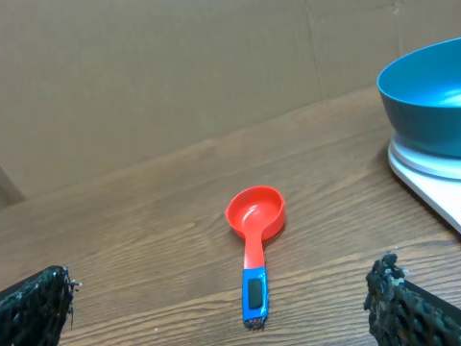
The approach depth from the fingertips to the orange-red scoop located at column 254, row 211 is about 0.229 meters.
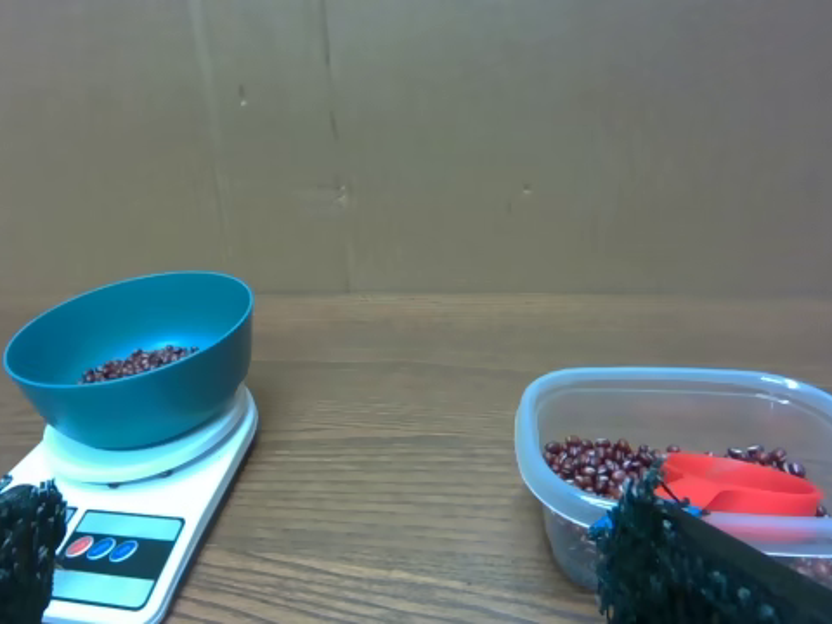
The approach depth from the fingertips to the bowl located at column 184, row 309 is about 0.349 meters.
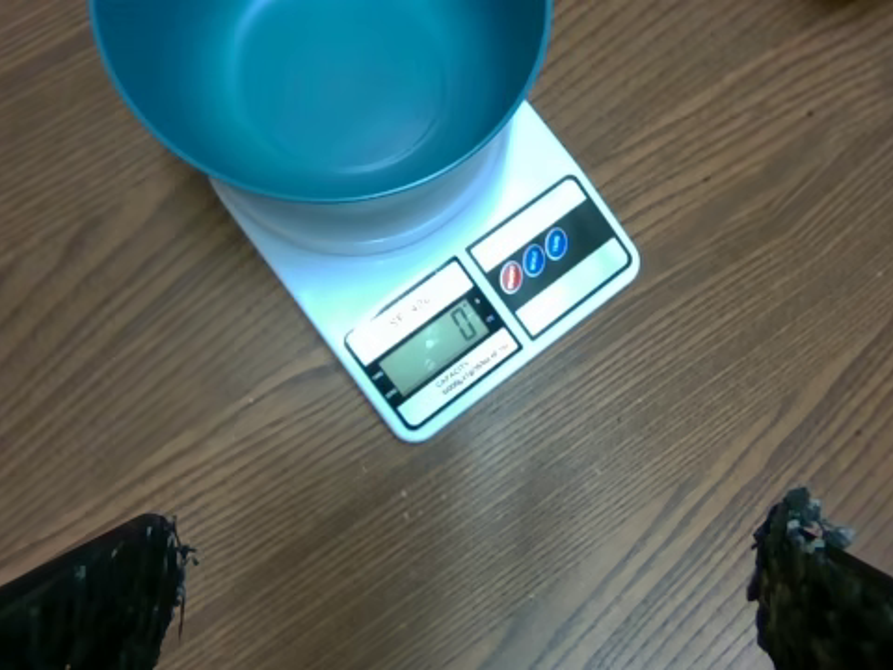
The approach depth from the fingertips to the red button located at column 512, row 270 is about 0.209 meters.
